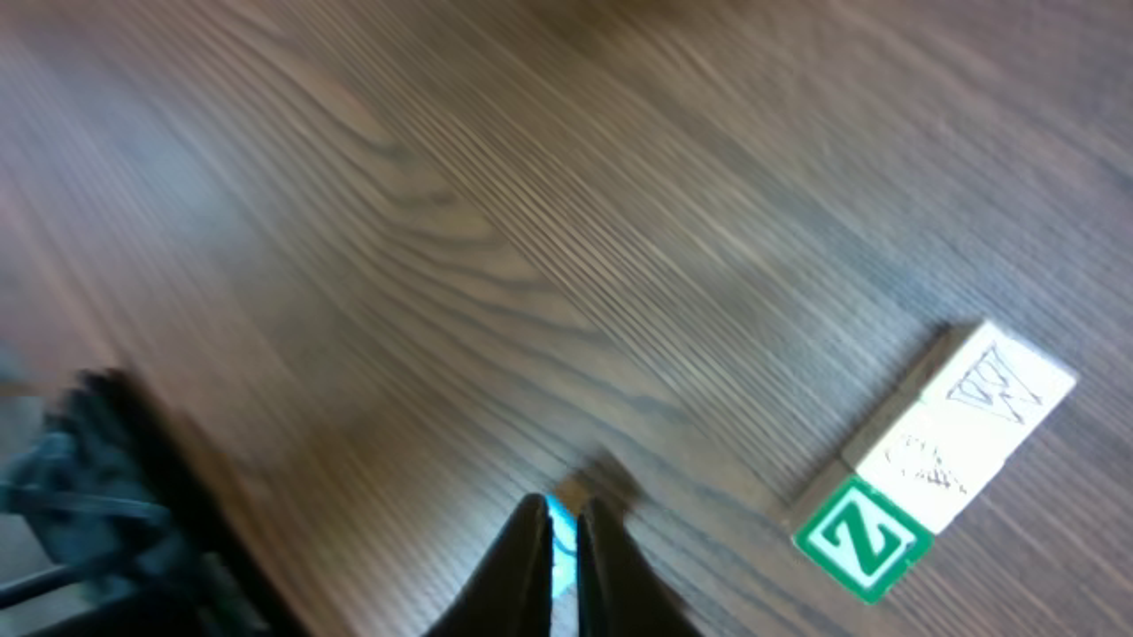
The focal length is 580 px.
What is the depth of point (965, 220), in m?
0.197
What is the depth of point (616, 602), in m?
0.060
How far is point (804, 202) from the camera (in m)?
0.214
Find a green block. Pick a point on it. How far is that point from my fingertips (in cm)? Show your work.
Where the fingertips would meet: at (560, 527), depth ~ 9.5 cm
Green block: at (863, 538), depth ~ 17.6 cm
Ahead = object depth - fingertip depth = 17.6 - 9.5 = 8.1 cm
Right of the fingertips ~ 9.3 cm
Down from the fingertips ~ 3.4 cm
Distance = sqrt(ahead**2 + right**2 + down**2) = sqrt(8.1**2 + 9.3**2 + 3.4**2) = 12.8 cm
